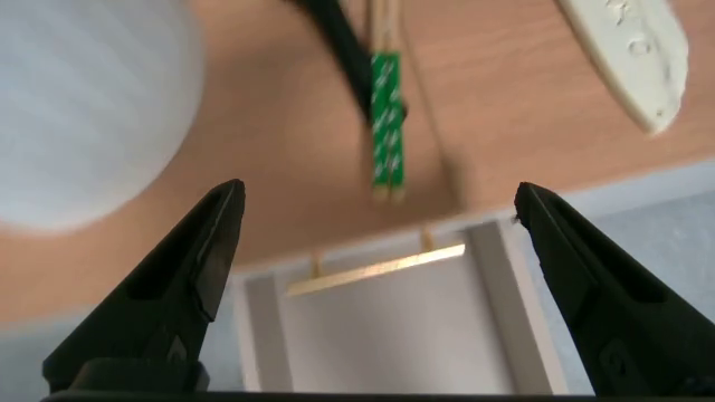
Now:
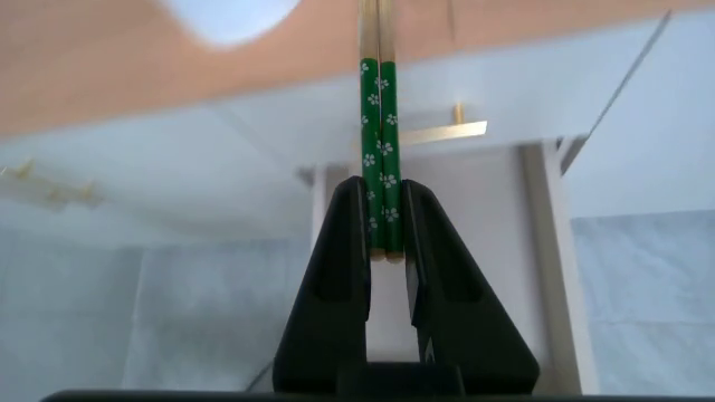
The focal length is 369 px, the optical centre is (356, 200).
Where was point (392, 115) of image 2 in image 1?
moved
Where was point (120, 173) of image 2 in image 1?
out of view
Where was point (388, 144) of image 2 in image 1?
moved
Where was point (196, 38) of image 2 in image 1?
out of view
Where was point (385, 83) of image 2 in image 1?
moved
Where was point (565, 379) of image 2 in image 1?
out of view
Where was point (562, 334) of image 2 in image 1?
out of view
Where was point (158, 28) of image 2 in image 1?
out of view
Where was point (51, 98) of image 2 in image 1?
out of view
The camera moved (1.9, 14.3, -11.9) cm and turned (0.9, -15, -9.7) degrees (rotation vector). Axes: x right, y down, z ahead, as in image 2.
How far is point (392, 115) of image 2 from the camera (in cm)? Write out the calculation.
Same point in image 1: it moved, so can't triangulate
Estimated depth ≈ 15.1 cm
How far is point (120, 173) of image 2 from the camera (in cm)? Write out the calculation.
Same point in image 1: out of view, so can't triangulate
Estimated depth ≈ 56.3 cm
